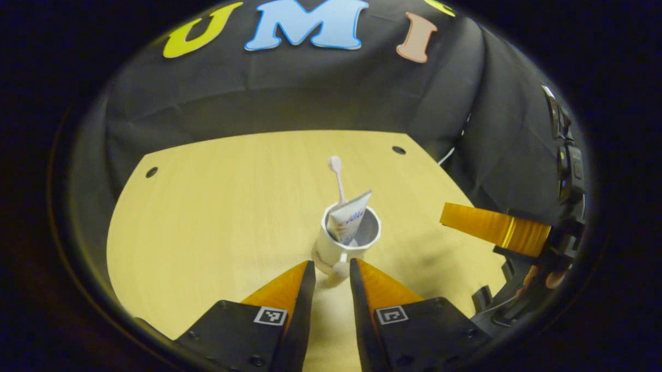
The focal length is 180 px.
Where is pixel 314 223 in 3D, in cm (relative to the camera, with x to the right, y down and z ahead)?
(-3.2, 8.2, 32.0)

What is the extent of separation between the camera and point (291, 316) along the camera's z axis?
63 millimetres

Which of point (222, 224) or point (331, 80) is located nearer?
point (222, 224)

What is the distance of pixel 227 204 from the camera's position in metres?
0.33

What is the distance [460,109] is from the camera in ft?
1.51

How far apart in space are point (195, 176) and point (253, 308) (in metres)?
0.47

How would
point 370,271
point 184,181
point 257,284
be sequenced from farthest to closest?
point 184,181, point 257,284, point 370,271

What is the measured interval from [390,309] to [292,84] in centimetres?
58.6

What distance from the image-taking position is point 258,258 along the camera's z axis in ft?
0.84

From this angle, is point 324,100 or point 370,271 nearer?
point 370,271

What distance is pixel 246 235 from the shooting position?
0.28 meters

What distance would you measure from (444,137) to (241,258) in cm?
83.6

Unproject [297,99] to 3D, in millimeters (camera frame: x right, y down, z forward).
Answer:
(-106, -315, 481)

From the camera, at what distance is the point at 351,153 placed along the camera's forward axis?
511 mm

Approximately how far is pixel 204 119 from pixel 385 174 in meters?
0.63

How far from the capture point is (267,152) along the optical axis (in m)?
0.47

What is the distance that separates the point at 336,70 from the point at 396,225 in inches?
20.80

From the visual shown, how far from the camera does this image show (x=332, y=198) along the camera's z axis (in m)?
0.37

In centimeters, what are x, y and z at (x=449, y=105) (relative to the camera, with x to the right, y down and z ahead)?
(43.9, -34.4, 46.3)

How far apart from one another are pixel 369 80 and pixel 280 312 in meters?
0.64

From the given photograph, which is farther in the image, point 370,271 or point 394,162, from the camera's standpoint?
point 394,162

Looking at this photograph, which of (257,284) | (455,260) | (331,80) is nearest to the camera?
(257,284)

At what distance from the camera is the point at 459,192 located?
437mm
